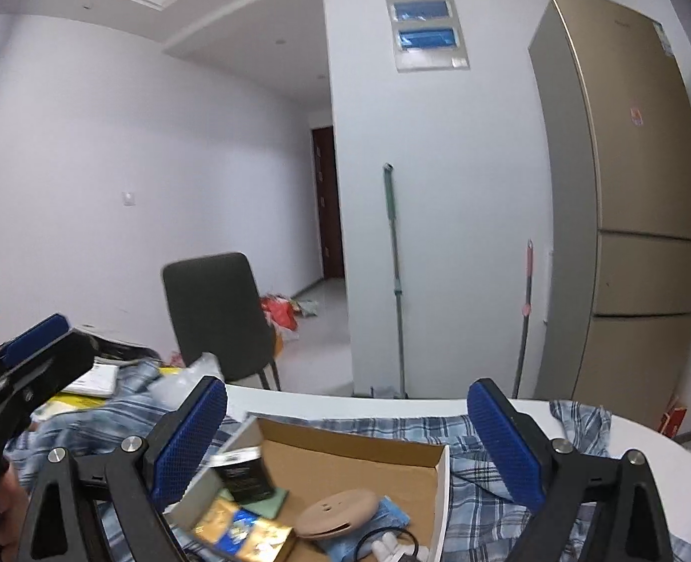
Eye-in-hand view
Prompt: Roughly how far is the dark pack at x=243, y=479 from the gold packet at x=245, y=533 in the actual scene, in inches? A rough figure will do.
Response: approx. 2 in

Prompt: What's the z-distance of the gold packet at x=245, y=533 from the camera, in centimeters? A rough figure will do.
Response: approx. 19 cm

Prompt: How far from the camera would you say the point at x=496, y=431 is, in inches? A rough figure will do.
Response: approx. 3 in

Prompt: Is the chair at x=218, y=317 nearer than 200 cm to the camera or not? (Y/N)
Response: Y

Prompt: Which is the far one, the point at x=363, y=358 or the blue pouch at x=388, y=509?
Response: the point at x=363, y=358

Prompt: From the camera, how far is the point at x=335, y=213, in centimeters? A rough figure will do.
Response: approx. 409 cm

